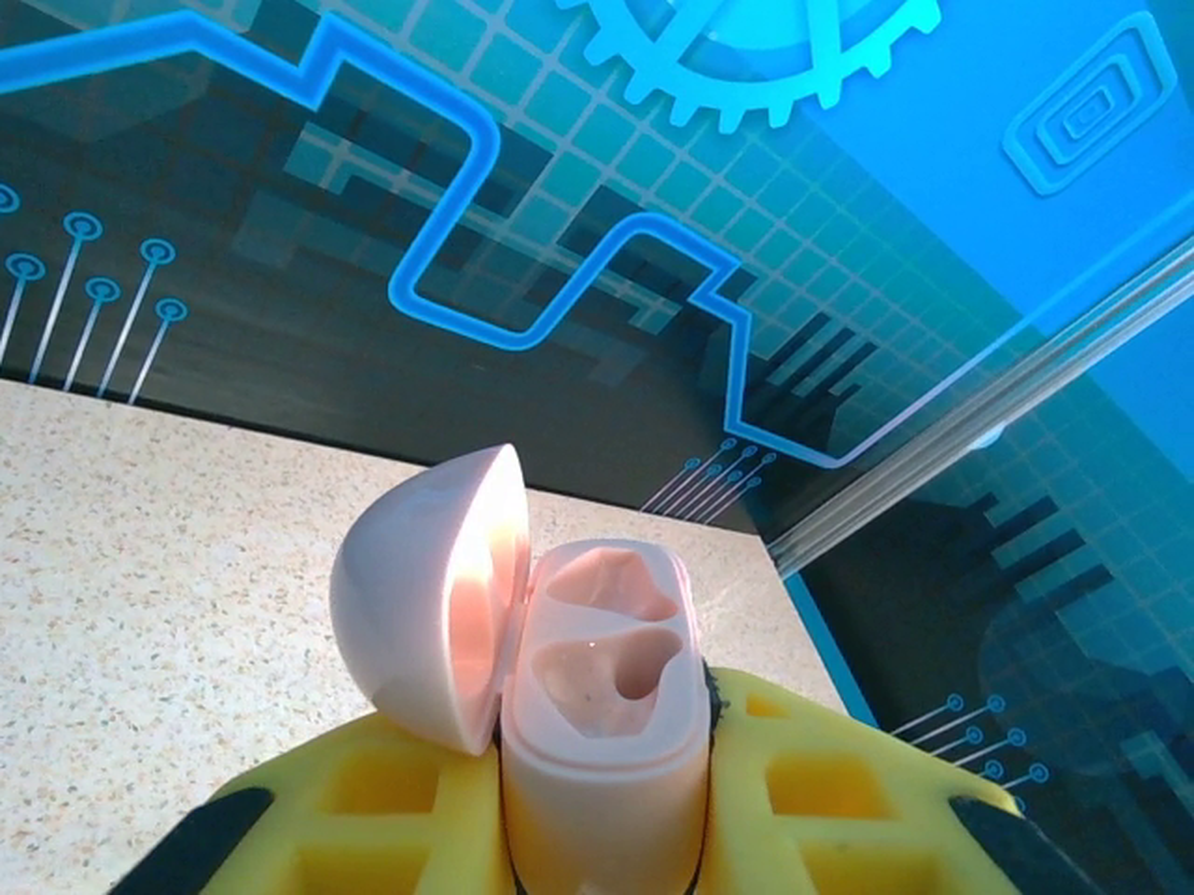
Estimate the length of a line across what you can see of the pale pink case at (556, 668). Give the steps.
Real size: about 4.5 cm
Endpoints: (404, 483), (700, 843)
Size in pixels = sqrt((700 - 404)^2 + (843 - 483)^2) = 466 px
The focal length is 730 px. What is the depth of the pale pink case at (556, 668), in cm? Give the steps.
Depth = focal length * real size / size in pixels = 730 * 4.5 / 466 = 7.0 cm
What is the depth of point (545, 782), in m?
0.061
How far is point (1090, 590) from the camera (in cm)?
73.4
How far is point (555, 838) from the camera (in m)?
0.063
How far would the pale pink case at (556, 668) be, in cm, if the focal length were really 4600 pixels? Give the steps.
Depth = focal length * real size / size in pixels = 4600 * 4.5 / 466 = 44.4 cm
